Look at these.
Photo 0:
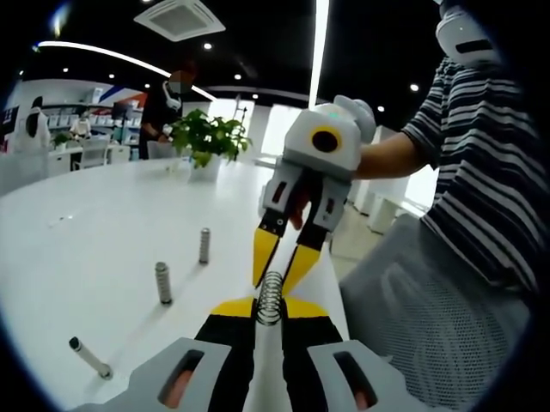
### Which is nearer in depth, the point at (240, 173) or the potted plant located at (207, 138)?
the potted plant located at (207, 138)

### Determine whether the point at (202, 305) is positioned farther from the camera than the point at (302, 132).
yes

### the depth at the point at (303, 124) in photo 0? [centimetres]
14.4cm

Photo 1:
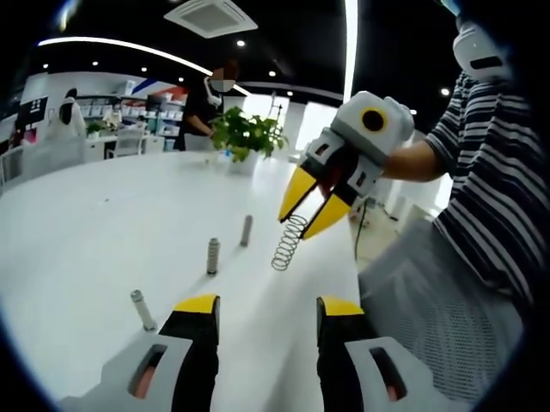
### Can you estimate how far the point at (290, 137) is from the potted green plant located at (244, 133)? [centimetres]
421.4cm

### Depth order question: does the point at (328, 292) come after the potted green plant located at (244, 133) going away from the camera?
no

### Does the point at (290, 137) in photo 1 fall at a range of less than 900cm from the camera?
yes

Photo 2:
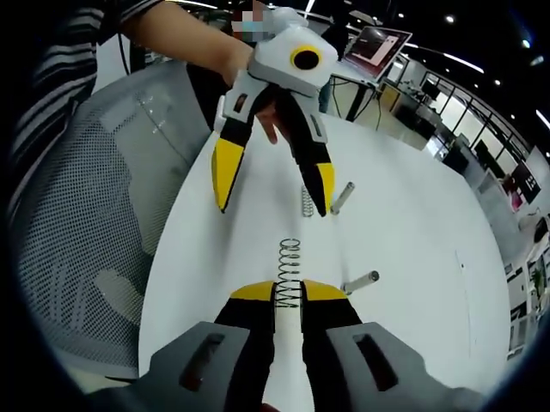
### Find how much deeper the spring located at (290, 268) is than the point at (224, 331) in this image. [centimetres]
14.7cm

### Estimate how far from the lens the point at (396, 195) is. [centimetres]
33.5cm

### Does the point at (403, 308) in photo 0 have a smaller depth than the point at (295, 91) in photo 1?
yes

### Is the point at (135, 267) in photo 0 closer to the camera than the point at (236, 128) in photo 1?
yes

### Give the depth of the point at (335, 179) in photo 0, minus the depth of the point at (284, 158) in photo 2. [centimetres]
-13.8cm

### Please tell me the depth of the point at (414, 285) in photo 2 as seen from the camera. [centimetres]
20.9cm

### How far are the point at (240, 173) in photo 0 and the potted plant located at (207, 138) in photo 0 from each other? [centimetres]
47.0cm

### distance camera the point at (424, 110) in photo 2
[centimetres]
320.4cm

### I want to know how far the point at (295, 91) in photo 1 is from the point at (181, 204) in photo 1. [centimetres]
522.9cm

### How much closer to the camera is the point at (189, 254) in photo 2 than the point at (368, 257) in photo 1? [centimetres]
187.2cm

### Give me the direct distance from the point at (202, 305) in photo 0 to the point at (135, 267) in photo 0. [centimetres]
11.8cm

